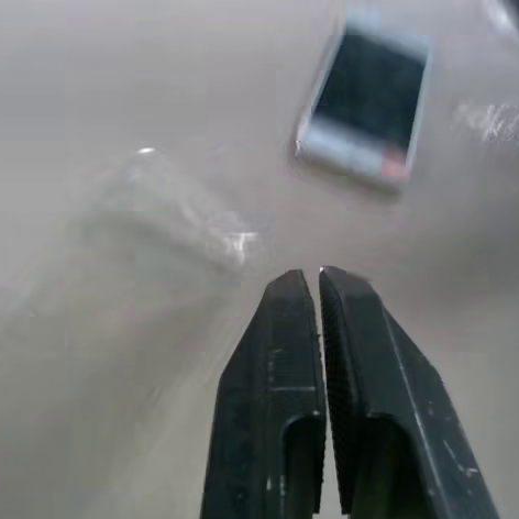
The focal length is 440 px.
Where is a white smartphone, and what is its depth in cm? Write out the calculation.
Location: (357, 127)
Endpoints: (318, 81), (419, 115)
Apparent span = √((419 − 318)² + (115 − 81)²) = 107 px
True span ≈ 5.4 cm
Distance from the camera = focal length × true span / apparent span = 440 × 5.4 / 107 = 22.2 cm
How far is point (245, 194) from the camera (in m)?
0.18
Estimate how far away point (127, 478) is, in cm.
12.3
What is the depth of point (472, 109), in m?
0.23
